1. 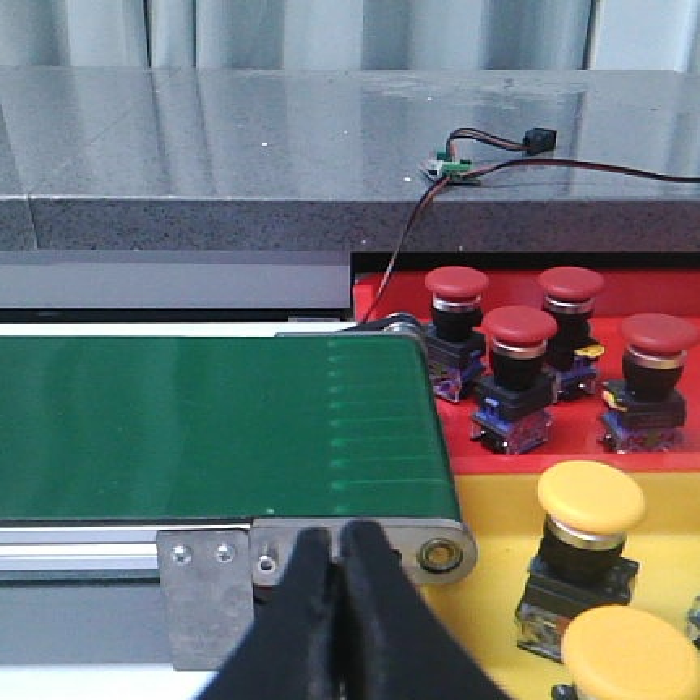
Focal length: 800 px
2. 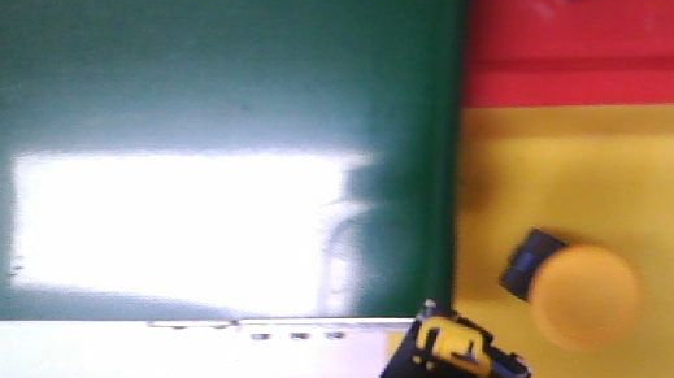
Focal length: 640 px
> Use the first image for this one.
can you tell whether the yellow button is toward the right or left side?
right
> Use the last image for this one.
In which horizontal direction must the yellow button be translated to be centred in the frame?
left
